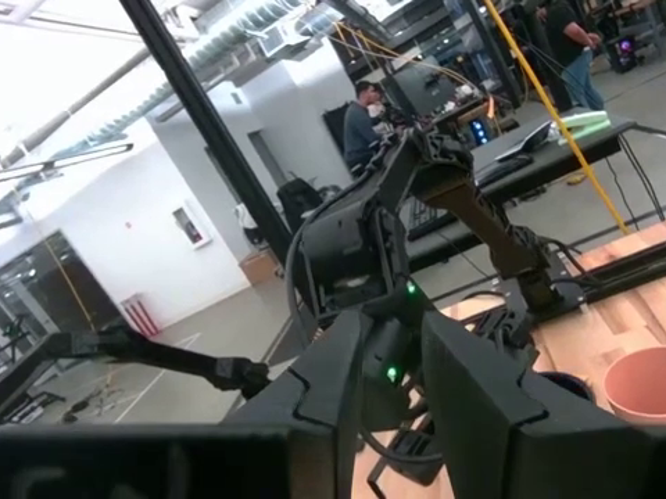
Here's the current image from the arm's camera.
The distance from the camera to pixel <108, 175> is 5519 mm.
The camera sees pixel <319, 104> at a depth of 5330 mm.
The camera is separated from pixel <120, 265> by 5695 mm.
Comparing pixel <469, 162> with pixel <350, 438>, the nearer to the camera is pixel <350, 438>.
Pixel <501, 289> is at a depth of 873 mm.
